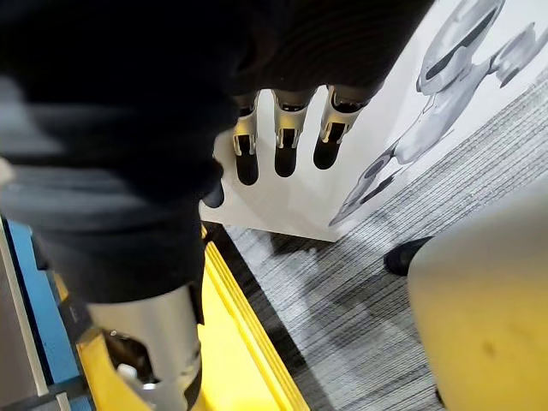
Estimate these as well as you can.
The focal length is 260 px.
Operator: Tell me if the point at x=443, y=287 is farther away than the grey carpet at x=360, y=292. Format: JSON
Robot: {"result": false}
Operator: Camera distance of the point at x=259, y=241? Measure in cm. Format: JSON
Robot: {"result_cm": 64}
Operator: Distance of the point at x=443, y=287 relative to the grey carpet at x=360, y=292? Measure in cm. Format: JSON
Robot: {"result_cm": 37}
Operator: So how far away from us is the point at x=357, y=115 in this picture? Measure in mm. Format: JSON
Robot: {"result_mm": 115}
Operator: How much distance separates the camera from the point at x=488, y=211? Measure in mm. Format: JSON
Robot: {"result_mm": 175}
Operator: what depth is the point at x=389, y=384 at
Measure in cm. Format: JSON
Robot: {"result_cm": 50}
